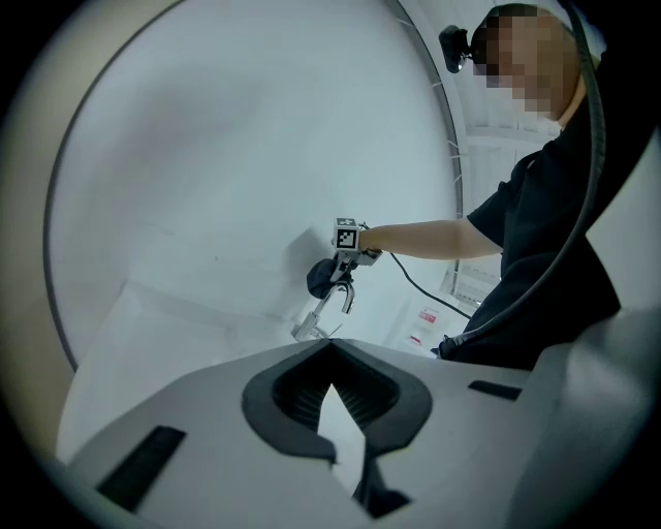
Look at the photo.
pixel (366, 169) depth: 0.556 metres.
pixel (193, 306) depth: 0.308 metres.
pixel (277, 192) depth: 0.385 metres.
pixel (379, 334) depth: 1.107 metres.
